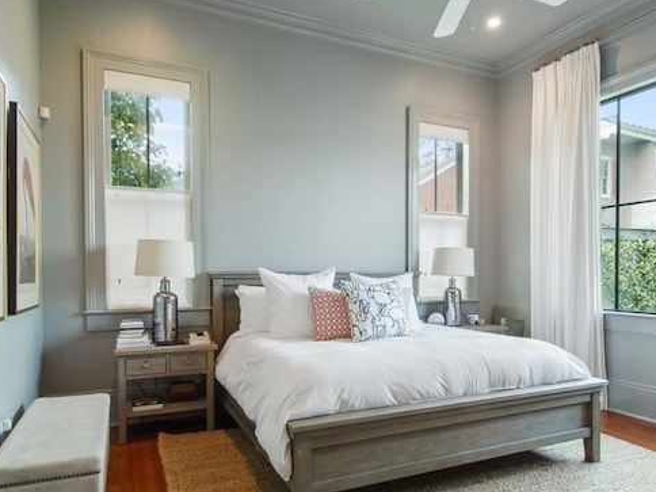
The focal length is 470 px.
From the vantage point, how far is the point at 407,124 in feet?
15.3

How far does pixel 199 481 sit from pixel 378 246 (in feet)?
8.62

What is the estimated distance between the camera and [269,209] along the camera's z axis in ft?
13.4

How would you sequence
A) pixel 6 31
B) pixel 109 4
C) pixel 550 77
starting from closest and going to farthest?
pixel 6 31 → pixel 109 4 → pixel 550 77

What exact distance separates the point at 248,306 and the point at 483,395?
1848 mm

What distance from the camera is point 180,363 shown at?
3.28m

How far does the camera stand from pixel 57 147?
350 cm

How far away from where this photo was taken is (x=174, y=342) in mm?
3378

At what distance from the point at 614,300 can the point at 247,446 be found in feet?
10.5

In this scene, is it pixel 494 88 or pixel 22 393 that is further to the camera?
pixel 494 88

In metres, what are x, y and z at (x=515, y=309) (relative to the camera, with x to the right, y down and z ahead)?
(1.94, 0.66, 4.75)

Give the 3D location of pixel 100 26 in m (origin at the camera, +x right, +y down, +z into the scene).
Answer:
(-1.67, -1.62, 3.63)

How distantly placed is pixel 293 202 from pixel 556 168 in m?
2.39

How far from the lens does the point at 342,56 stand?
4.42 metres

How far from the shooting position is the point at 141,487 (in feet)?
8.30

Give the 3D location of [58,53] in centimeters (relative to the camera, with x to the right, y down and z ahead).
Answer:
(-191, -137, 351)

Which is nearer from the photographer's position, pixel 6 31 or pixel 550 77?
pixel 6 31

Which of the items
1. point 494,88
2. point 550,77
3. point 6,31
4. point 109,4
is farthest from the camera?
point 494,88

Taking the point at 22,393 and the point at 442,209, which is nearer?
the point at 22,393

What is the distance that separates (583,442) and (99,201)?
12.0 feet

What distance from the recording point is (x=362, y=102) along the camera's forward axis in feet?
14.7

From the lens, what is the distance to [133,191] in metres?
3.69

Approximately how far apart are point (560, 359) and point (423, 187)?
2.47m
